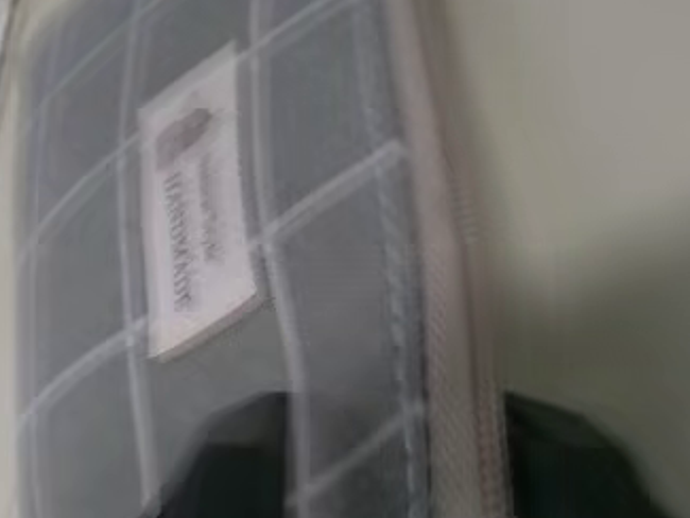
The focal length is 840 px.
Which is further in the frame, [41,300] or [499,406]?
[41,300]

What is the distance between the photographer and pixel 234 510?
0.073 meters

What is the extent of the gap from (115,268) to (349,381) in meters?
0.063

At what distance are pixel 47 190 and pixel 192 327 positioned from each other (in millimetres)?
72

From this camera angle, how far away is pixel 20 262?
0.603 ft

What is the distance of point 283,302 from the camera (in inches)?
4.61

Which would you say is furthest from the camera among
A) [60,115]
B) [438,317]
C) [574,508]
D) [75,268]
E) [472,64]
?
[60,115]

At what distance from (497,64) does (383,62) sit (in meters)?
0.017

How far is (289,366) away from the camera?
112 mm

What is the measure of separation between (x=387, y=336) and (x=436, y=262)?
1.1 centimetres

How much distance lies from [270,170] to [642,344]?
63 millimetres

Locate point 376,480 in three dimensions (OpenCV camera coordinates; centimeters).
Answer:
(0.4, 2.5, 9.3)

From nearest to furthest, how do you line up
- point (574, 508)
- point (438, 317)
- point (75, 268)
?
point (574, 508) < point (438, 317) < point (75, 268)

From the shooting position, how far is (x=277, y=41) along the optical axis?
14.4cm

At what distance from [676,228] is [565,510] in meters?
0.038

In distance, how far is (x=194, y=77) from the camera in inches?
6.15

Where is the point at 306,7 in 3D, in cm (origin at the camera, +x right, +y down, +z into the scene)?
(-0.6, -4.1, 14.3)

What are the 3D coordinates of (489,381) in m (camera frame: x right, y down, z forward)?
(0.016, 0.014, 0.094)

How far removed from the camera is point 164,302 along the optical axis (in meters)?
0.136

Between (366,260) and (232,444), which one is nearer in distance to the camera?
(232,444)

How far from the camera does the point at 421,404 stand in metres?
0.094

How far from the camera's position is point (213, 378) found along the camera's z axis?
122mm

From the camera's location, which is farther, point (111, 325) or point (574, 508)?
point (111, 325)
